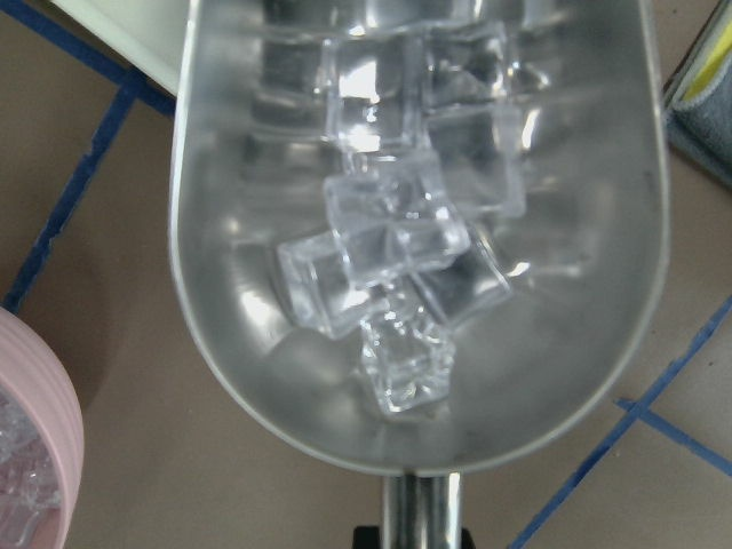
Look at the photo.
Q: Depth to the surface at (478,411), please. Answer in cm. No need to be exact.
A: 15 cm
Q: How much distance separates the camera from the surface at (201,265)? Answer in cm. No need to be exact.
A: 17 cm
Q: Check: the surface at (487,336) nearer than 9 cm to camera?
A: Nope
